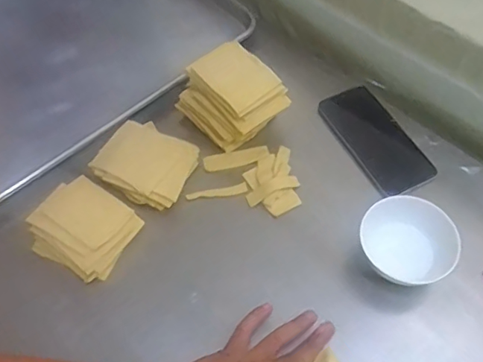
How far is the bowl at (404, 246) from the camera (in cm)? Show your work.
Edges: (360, 240), (461, 240)
Real span ≈ 11.0 cm
Apparent span = 461 − 360 = 101 px
Focal length ≈ 500 px
Distance = focal length × real span ÷ apparent span = 500 × 11.0 ÷ 101 = 54.5 cm
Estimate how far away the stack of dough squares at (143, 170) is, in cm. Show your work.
Edges: (102, 146), (181, 192)
Real span ≈ 11.1 cm
Apparent span = √((181 − 102)² + (192 − 146)²) = 91 px
Distance = focal length × real span ÷ apparent span = 500 × 11.1 ÷ 91 = 61.0 cm
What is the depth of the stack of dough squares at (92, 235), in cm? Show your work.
Edges: (30, 213), (111, 270)
Real span ≈ 11.2 cm
Apparent span = √((111 − 30)² + (270 − 213)²) = 99 px
Distance = focal length × real span ÷ apparent span = 500 × 11.2 ÷ 99 = 56.6 cm
